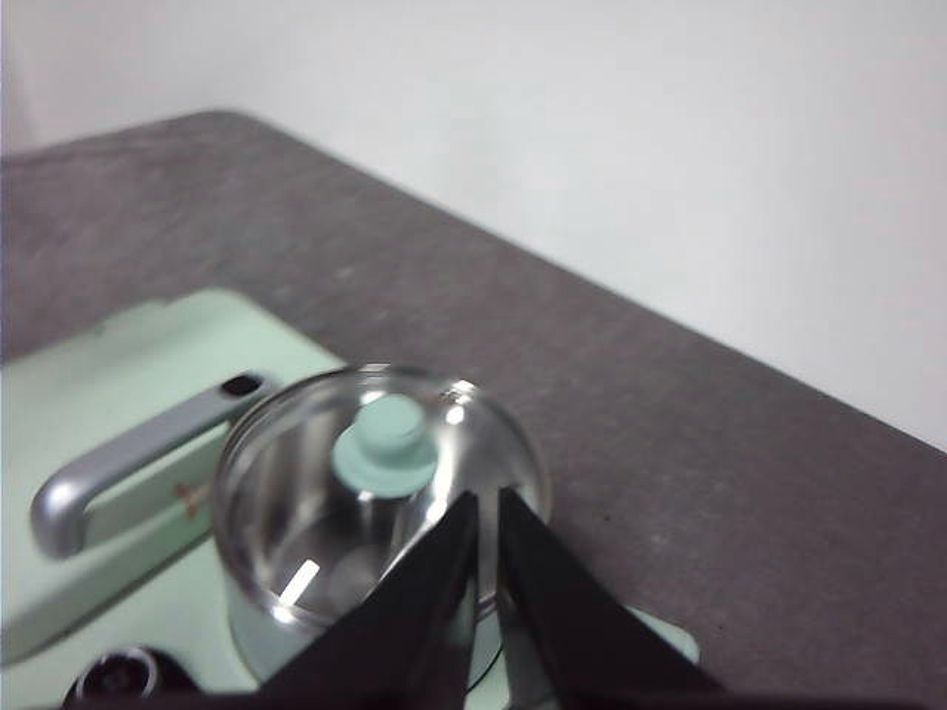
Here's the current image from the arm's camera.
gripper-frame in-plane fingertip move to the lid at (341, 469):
6.6 cm to the left, then 8.8 cm down
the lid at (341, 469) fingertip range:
19.5 cm
